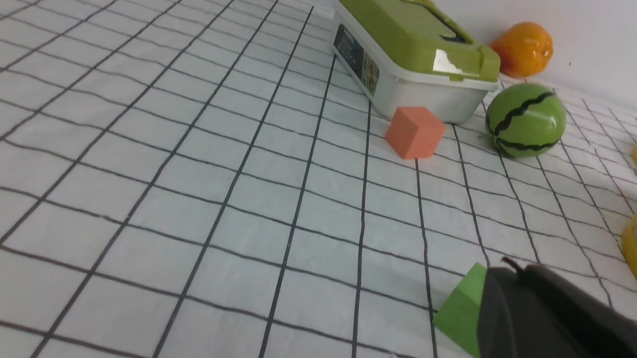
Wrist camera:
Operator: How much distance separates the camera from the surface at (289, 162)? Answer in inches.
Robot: 14.8 in
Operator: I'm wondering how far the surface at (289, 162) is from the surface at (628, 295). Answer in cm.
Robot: 28.3 cm
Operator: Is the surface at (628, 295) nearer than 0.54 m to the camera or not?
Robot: Yes
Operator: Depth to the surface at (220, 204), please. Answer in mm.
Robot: 317 mm
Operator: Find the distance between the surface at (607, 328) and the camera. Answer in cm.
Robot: 8.9 cm
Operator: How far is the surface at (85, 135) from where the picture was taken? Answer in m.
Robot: 0.330 m
